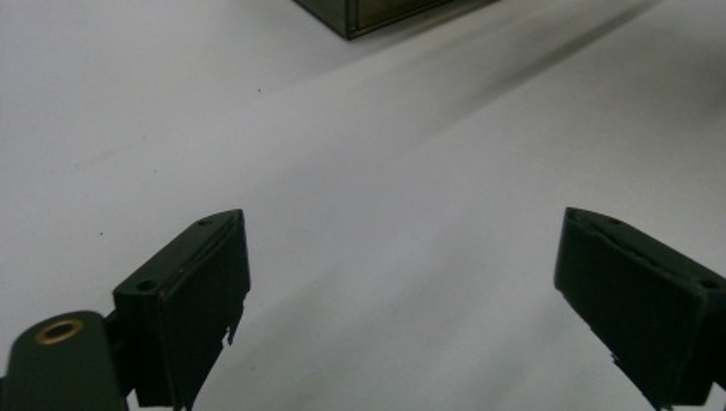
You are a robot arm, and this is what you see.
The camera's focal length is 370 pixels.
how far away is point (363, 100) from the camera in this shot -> The camera is 18.8 centimetres from point (363, 100).
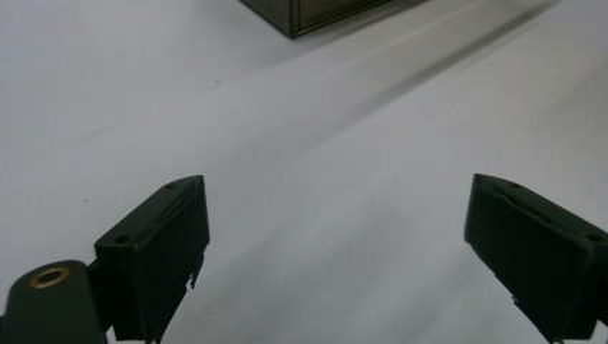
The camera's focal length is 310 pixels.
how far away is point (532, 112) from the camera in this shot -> The camera is 18.2 centimetres from point (532, 112).
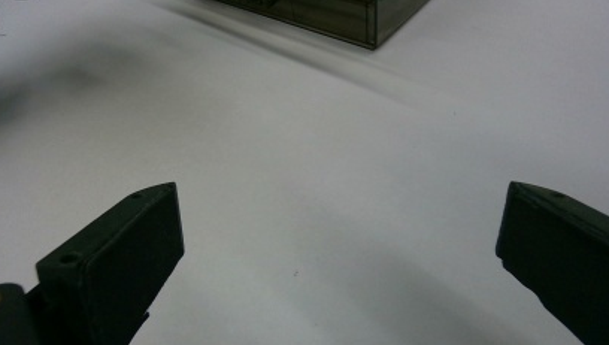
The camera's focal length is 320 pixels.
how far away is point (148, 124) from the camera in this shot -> The camera is 22.8 centimetres from point (148, 124).
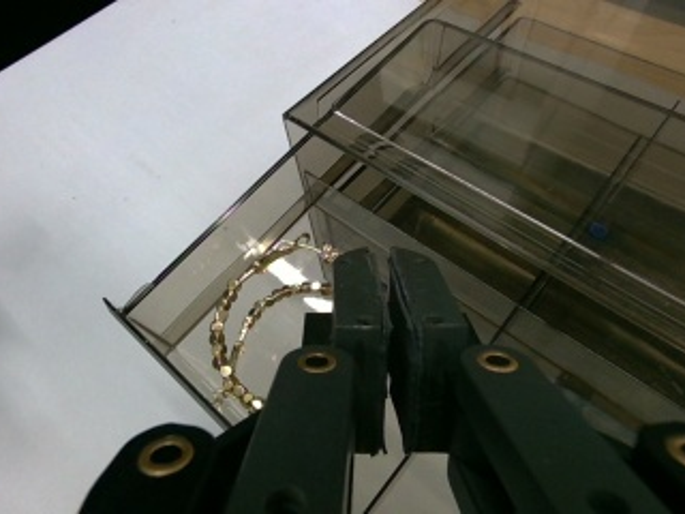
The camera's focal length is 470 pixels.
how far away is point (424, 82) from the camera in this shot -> The camera is 16.7 centimetres from point (424, 82).
